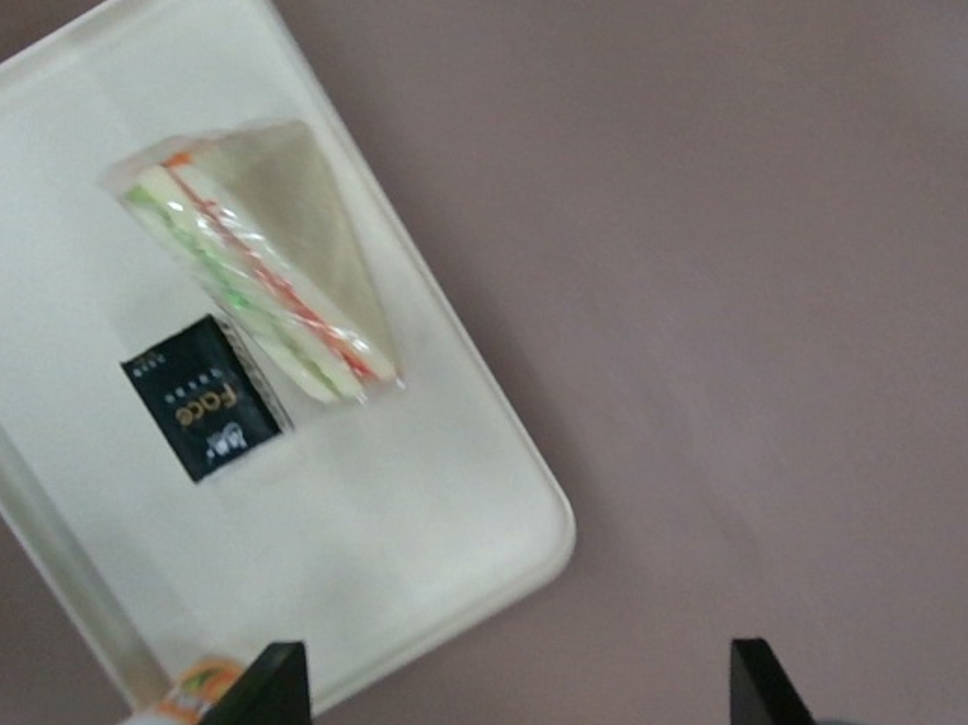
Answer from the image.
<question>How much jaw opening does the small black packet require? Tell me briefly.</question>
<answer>Approximately 5.6 cm.</answer>
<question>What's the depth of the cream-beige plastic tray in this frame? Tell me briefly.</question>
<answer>Roughly 40.2 cm.</answer>
